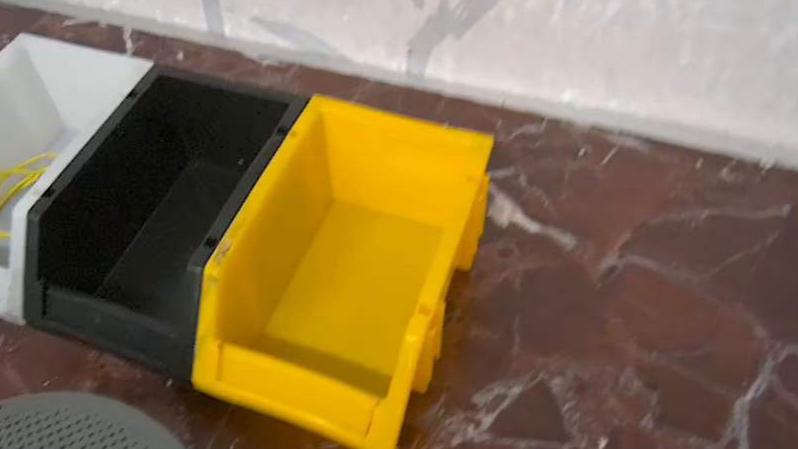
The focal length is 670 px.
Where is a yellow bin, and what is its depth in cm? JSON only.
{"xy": [351, 236], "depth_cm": 46.3}
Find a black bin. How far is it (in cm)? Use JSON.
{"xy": [131, 219], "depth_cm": 46.9}
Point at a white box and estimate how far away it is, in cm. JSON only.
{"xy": [44, 94], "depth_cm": 52.5}
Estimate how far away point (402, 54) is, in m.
0.589
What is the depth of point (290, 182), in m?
0.407
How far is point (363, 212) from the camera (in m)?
0.474
